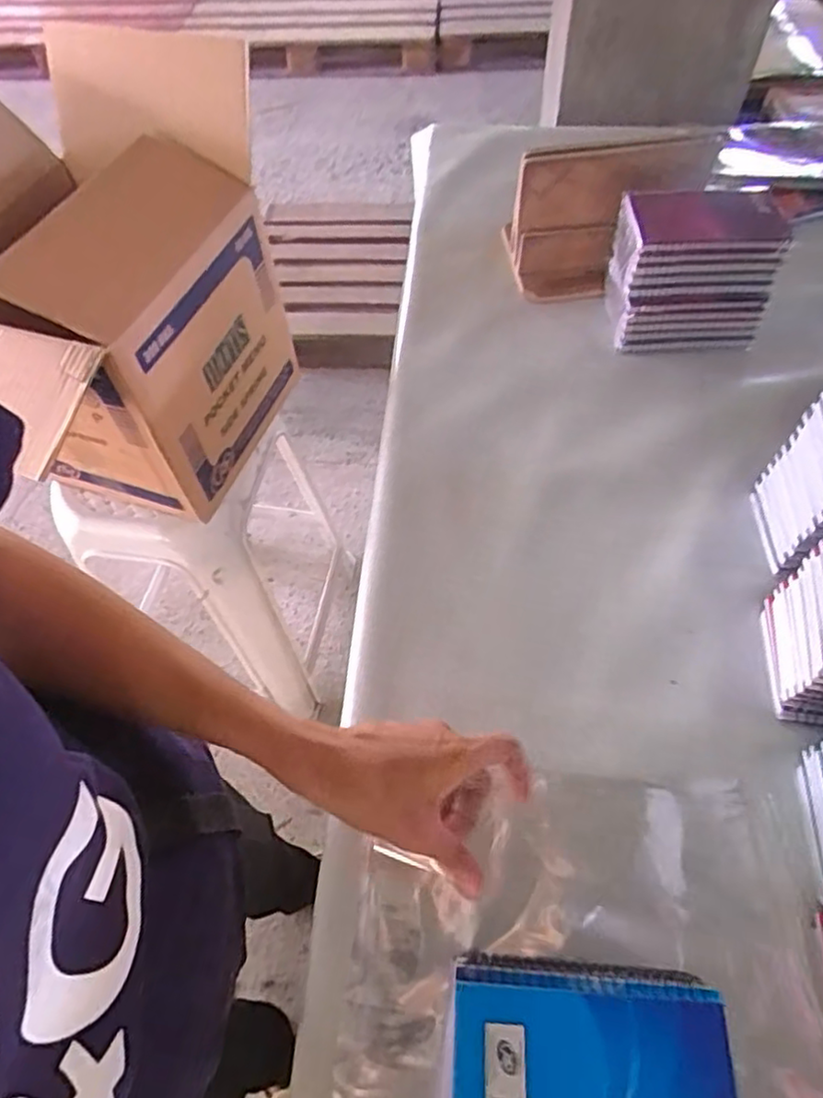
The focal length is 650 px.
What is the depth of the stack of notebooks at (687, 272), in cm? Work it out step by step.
Endpoints: (608, 265), (781, 265)
True span ≈ 16.5 cm
Span in pixels = 781 - 608 = 173 px
Distance from the camera = focal length * true span / span in pixels = 650 * 16.5 / 173 = 62.0 cm
